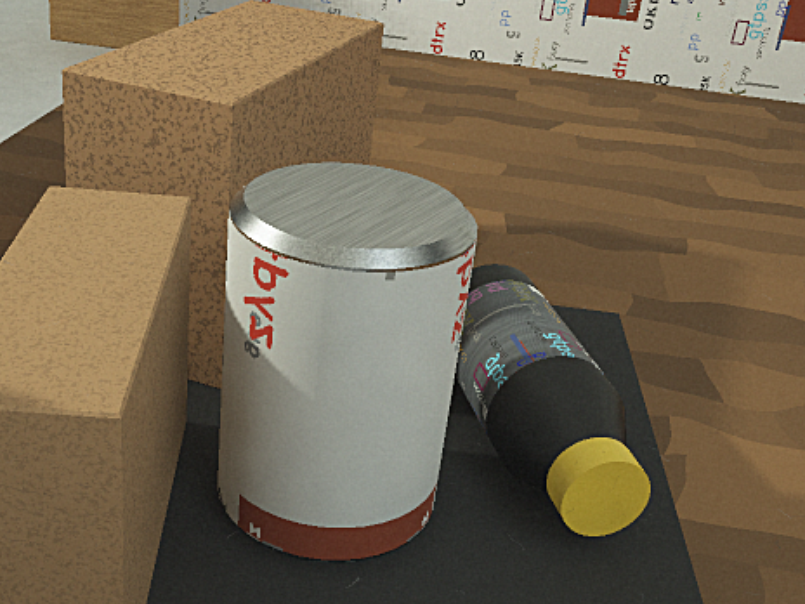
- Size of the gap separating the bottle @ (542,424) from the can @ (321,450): 22 millimeters
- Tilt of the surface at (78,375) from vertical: 90°
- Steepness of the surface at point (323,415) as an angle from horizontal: 90°
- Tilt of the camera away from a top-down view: 63°
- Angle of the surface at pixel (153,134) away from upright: 0°
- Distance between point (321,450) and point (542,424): 84 millimeters
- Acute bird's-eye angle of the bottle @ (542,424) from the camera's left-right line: 76°
